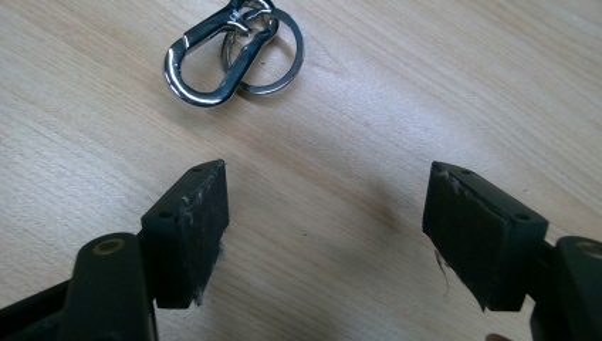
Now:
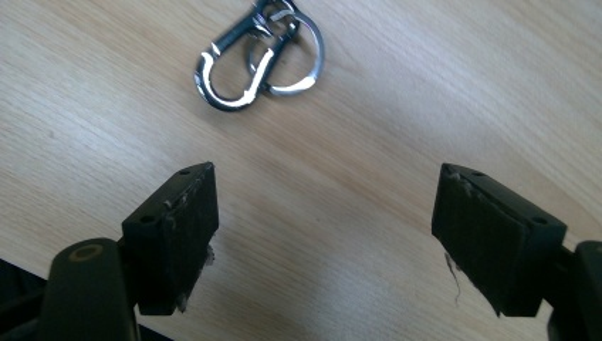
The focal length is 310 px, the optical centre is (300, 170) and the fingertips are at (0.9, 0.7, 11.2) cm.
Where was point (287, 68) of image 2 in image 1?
[265, 69]
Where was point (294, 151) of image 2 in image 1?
[275, 156]
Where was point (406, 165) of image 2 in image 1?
[397, 169]
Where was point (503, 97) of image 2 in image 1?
[493, 97]
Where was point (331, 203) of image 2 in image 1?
[318, 215]
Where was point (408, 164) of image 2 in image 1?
[399, 167]
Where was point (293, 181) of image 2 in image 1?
[275, 189]
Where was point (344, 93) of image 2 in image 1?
[327, 94]
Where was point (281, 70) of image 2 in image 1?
[259, 70]
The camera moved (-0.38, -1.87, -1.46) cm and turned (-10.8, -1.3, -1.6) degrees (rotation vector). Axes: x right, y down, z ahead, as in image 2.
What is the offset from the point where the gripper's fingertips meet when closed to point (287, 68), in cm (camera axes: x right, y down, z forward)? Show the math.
Same point in image 1: (265, 69)
Lens distortion: small
With the camera's turn undone = (265, 69) rotated by (10.8, 1.3, 1.6) degrees = (273, -1)
Disparity in y = -1 - 68 = -69 px
Pixels from centre = -1 - 170 = -171 px
Depth = (focal length × move down - pixels from centre × move ahead) / disparity = (310 × (-1.87) - (-171) × (-1.46)) / (-69) = (-579.7 - 249.66) / (-69) = -829.36 / (-69) = 12.0 cm
Right of the camera = (x - centre x) × depth / focal length = (287 - 300) × 12.0 / 310 = -0.5 cm
Down from the camera = (y - centre y) × depth / focal length = (68 - 170) × 12.0 / 310 = -3.9 cm
From the fingertips = (right, down, depth) - fingertips = (-0.5, -3.9, 12.0) - (0.9, 0.7, 11.2) = (-1.4, -4.6, 0.8) cm
Between the fingers? no
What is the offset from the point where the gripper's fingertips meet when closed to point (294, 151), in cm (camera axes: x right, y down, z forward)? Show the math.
Same point in image 1: (275, 156)
Lens distortion: small
With the camera's turn undone = (275, 156) rotated by (10.8, 1.3, 1.6) degrees = (283, 96)
Disparity in y = 96 - 151 = -55 px
Pixels from centre = 96 - 170 = -74 px
Depth = (focal length × move down - pixels from centre × move ahead) / disparity = (310 × (-1.87) - (-74) × (-1.46)) / (-55) = (-579.7 - 108.04) / (-55) = -687.74 / (-55) = 12.5 cm
Right of the camera = (x - centre x) × depth / focal length = (294 - 300) × 12.5 / 310 = -0.2 cm
Down from the camera = (y - centre y) × depth / focal length = (151 - 170) × 12.5 / 310 = -0.8 cm
From the fingertips = (right, down, depth) - fingertips = (-0.2, -0.8, 12.5) - (0.9, 0.7, 11.2) = (-1.1, -1.5, 1.3) cm
Between the fingers? no
